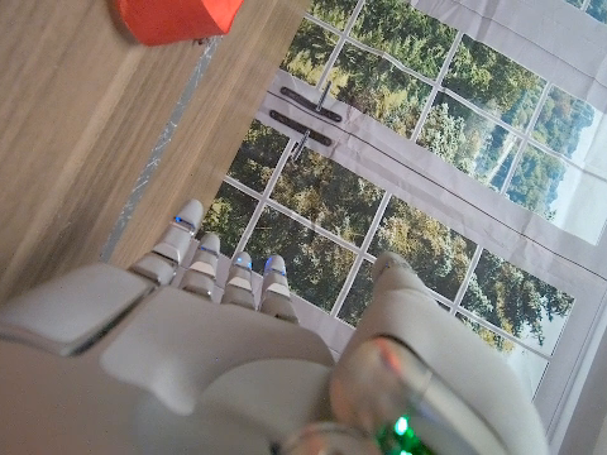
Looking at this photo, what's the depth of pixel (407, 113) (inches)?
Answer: 21.8
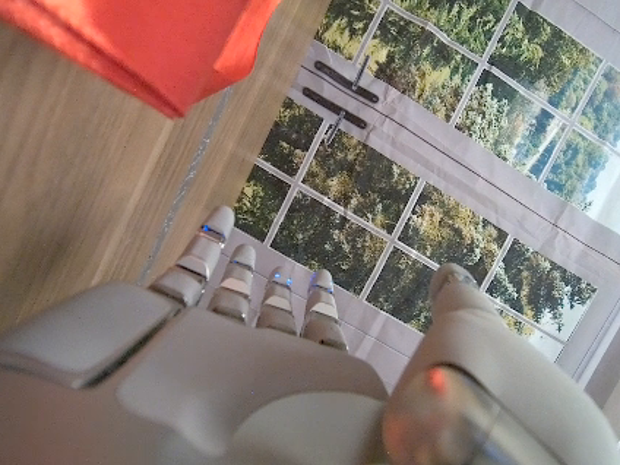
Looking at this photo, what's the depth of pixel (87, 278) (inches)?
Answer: 9.5
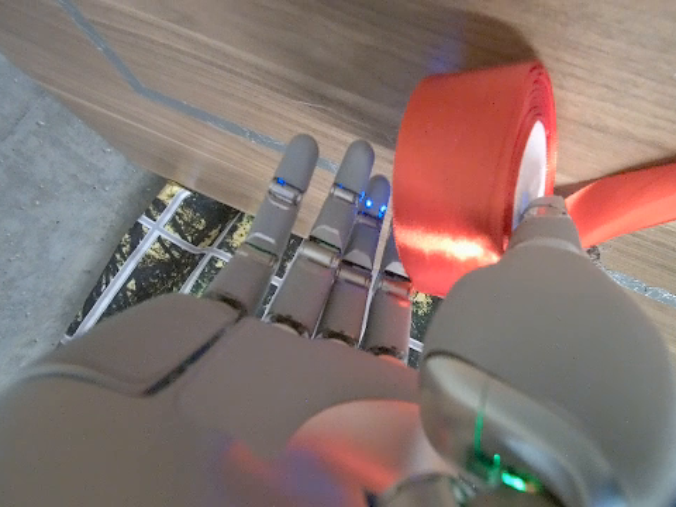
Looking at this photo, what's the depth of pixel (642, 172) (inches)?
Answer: 5.1
